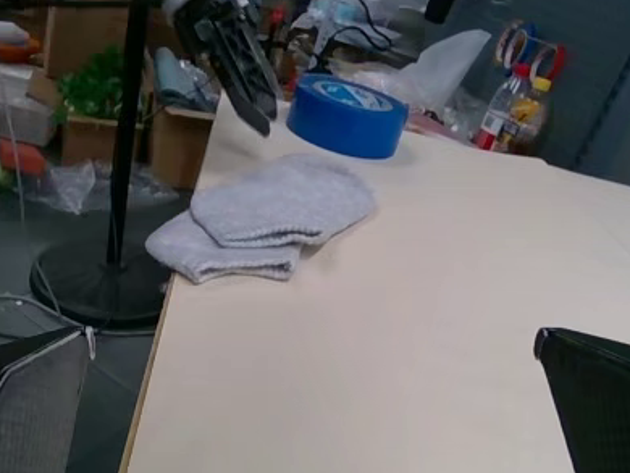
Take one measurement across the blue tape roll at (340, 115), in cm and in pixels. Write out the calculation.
Actual span ≈ 11.0 cm
Endpoints: (293, 101), (400, 134)
Span in the image = sqrt((400 - 293)^2 + (134 - 101)^2) = 112 px
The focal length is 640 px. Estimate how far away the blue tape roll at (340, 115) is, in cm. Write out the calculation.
Distance from the camera = focal length * actual span / span in the image = 640 * 11.0 / 112 = 62.9 cm
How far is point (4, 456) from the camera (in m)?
0.070
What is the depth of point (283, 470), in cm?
24.0
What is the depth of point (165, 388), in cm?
26.8
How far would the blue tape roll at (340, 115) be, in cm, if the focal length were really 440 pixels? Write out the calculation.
Distance from the camera = focal length * actual span / span in the image = 440 * 11.0 / 112 = 43.2 cm
